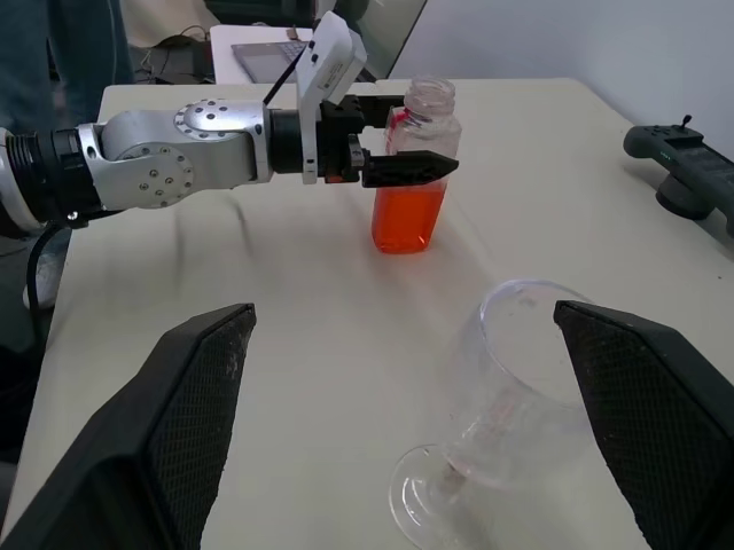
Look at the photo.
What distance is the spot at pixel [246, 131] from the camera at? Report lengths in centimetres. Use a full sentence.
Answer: In this image, the depth of the spot at pixel [246, 131] is roughly 33.3 cm.
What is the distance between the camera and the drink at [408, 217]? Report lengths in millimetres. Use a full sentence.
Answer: In camera coordinates, the drink at [408, 217] has a depth of 415 mm.
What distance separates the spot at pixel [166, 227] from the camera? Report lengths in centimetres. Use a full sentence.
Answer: The spot at pixel [166, 227] is at a depth of 42.6 cm.
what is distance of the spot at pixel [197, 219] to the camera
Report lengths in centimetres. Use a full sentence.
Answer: From the viewpoint of this photo, the spot at pixel [197, 219] is 43.9 cm away.
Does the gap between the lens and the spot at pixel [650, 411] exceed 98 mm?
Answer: no
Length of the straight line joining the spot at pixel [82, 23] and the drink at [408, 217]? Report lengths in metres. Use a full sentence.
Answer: A string stretched from the spot at pixel [82, 23] to the drink at [408, 217] would measure 1.045 m.
